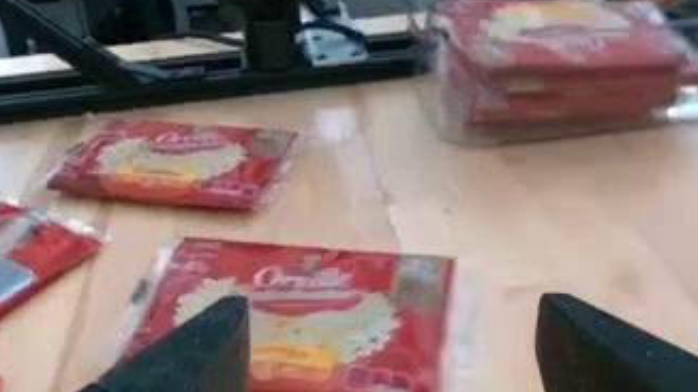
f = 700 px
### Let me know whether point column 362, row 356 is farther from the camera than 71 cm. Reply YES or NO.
NO.

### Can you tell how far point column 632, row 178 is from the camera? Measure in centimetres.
47.2 cm from the camera.

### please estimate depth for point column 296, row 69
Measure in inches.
Roughly 24.7 in from the viewpoint.

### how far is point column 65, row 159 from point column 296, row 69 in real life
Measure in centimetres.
~22.0 cm

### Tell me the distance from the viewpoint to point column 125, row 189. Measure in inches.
18.8 in.

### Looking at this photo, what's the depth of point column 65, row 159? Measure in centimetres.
Looks like 51.2 cm.

